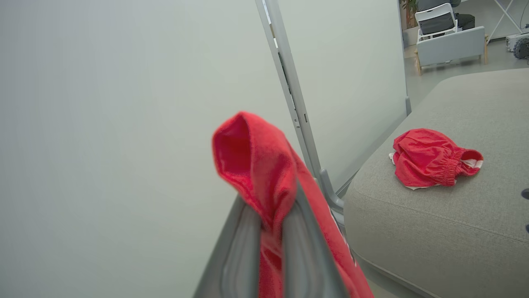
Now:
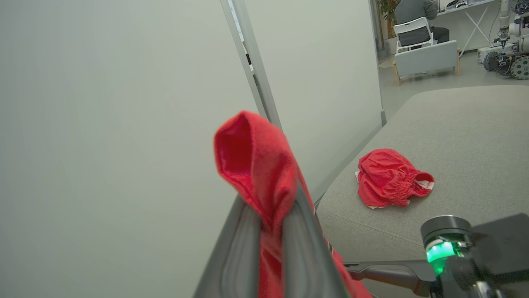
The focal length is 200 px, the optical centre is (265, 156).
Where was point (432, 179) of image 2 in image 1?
[480, 157]
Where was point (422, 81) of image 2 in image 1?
[445, 71]
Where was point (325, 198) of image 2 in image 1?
[356, 181]
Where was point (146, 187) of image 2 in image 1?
[171, 164]
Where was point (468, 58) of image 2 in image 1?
[495, 46]
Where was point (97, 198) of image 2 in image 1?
[121, 173]
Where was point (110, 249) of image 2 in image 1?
[134, 228]
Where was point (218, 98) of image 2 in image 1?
[244, 75]
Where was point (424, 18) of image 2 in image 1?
[448, 4]
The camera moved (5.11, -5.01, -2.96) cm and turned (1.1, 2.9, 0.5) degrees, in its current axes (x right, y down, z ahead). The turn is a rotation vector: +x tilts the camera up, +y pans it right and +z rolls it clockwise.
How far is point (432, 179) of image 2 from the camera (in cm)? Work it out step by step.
Match in image 1: (480, 157)
Lens distortion: too large to triangulate
Depth ~ 47.6 cm
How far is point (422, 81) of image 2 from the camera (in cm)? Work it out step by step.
Match in image 1: (445, 71)
Lens distortion: too large to triangulate
Depth ~ 222.4 cm
